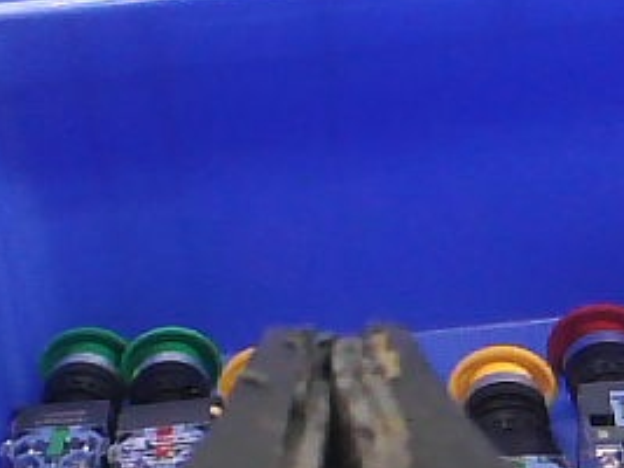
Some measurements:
How far from the camera would you say the spot at (307,258) is?
The depth is 46.2 cm.
In this photo, does the spot at (398,424) lie less than 4.6 cm from the point the shot was taken from? Reply YES or NO.
NO
Say the depth of the spot at (314,94).
I'd say 43.0 cm.
How far is the spot at (319,87) located from the spot at (398,424)?
Close to 34.0 cm.
Guess how far the spot at (319,87) is from the lens.
Depth: 42.9 cm.
Distance of the spot at (335,40) from the lens?
About 42.1 cm.
distance the spot at (470,174) and the spot at (335,40)
I get 7.7 cm.
